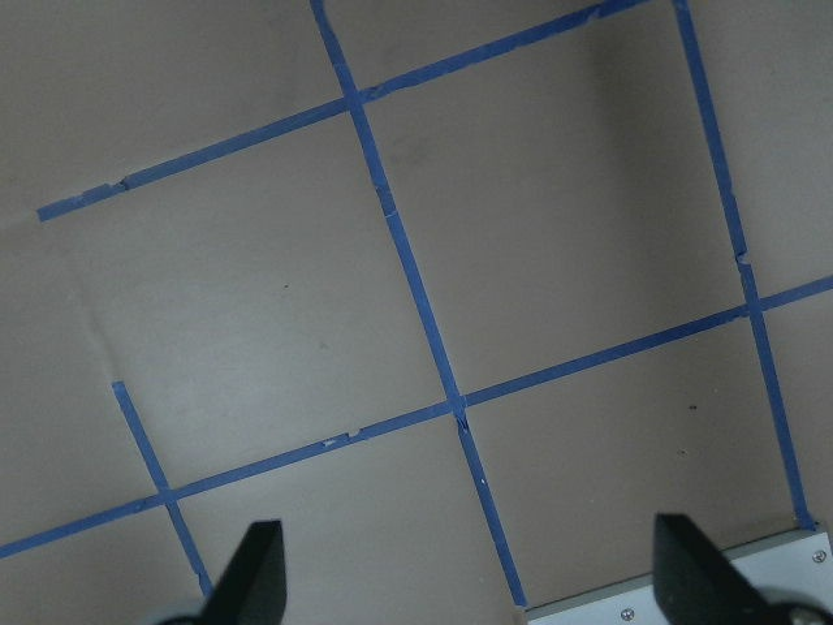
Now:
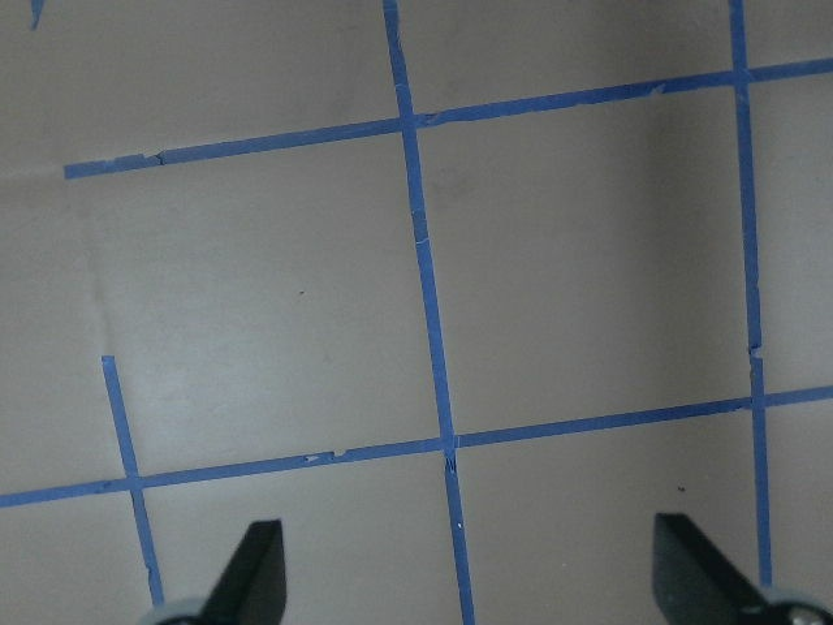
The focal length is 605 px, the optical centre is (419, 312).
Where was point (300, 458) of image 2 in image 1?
[317, 445]
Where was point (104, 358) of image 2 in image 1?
[114, 385]
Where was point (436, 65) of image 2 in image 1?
[369, 38]
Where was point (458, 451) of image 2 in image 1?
[467, 410]
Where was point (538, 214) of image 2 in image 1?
[498, 164]
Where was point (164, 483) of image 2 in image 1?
[195, 492]
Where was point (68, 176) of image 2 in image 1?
[43, 218]
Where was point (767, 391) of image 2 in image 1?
[761, 295]
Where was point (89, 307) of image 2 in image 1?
[89, 339]
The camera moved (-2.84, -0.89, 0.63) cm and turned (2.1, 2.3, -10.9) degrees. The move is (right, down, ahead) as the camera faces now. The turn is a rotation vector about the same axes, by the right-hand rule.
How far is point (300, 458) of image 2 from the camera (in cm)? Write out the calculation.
In image 1: (317, 445)
Lens distortion: small
Without the rotation = (317, 445) rotated by (-2.1, -2.3, 10.9) degrees = (265, 445)
Parallax in x = 265 − 300 = -35 px
Pixels from centre = 265 − 419 = -154 px
Depth = (focal length × move right − pixels from centre × move ahead) / parallax = (605 × (-2.84) − (-154) × 0.63) / (-35) = (-1718.2 − (-97.02)) / (-35) = -1621.18 / (-35) = 46.3 cm
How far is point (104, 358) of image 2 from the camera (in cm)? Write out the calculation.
In image 1: (114, 385)
Lens distortion: small
Without the rotation = (114, 385) rotated by (-2.1, -2.3, 10.9) degrees = (71, 346)
Parallax in x = 71 − 104 = -33 px
Pixels from centre = 71 − 419 = -348 px
Depth = (focal length × move right − pixels from centre × move ahead) / parallax = (605 × (-2.84) − (-348) × 0.63) / (-33) = (-1718.2 − (-219.24)) / (-33) = -1498.96 / (-33) = 45.4 cm
